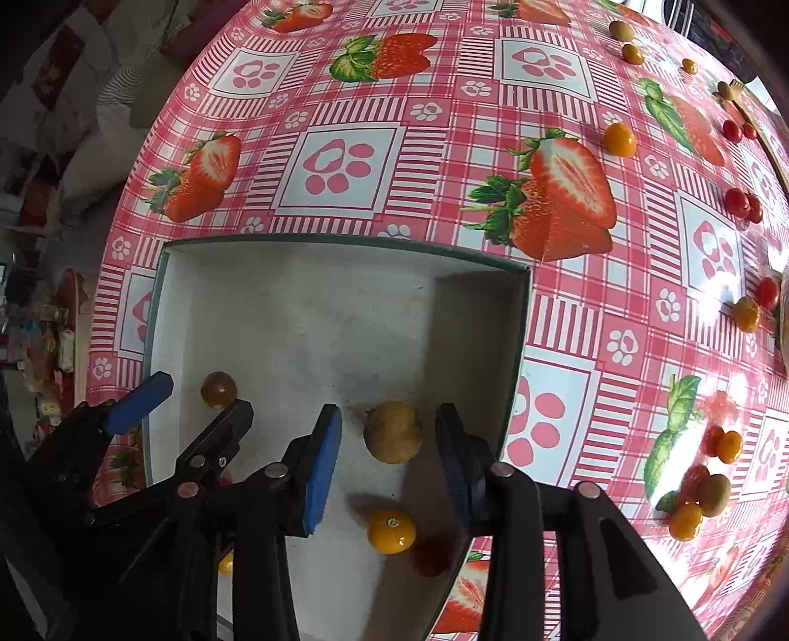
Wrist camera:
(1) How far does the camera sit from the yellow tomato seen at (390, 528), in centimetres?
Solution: 12.2 centimetres
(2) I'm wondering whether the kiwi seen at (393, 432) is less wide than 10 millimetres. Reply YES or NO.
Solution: NO
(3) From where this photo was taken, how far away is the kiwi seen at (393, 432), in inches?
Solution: 4.8 inches
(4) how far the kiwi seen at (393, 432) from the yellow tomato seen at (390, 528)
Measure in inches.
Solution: 2.0 inches
